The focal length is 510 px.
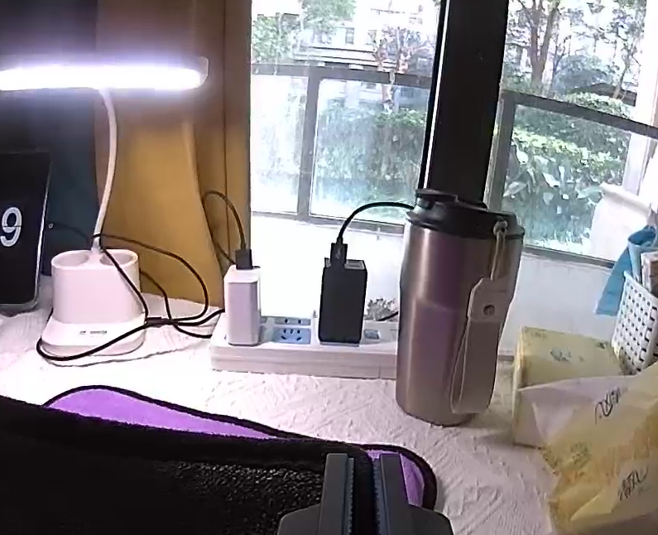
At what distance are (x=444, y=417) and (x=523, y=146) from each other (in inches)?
78.32

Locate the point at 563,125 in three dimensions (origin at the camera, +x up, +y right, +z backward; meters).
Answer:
(0.661, 1.026, -2.054)

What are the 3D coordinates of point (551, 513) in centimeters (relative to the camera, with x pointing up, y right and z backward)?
(-14.0, 12.9, -25.1)

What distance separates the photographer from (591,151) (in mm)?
2110

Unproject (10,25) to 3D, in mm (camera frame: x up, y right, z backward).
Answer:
(293, -369, -460)

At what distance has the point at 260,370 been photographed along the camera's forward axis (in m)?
0.432

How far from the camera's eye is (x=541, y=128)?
205.4cm

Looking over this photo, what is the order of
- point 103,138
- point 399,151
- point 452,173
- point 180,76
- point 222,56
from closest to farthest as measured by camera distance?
point 180,76
point 222,56
point 103,138
point 452,173
point 399,151

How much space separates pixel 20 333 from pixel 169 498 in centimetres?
41.5

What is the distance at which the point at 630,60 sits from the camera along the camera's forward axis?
210.0cm

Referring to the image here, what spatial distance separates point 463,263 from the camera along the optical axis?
1.095 feet

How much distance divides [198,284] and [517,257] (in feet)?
1.033

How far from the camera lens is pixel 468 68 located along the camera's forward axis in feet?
1.738

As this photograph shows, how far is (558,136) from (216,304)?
6.652 ft

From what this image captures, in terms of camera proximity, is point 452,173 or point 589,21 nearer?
point 452,173

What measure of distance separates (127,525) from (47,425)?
5.6 cm

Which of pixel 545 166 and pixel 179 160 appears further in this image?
pixel 545 166

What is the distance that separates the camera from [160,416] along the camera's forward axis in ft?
1.144

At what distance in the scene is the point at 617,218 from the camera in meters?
2.199

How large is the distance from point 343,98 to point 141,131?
1.658 meters

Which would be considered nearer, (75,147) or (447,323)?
(447,323)

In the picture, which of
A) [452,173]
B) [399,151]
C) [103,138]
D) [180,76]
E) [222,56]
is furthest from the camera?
[399,151]

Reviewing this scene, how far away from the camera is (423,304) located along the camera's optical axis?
358mm
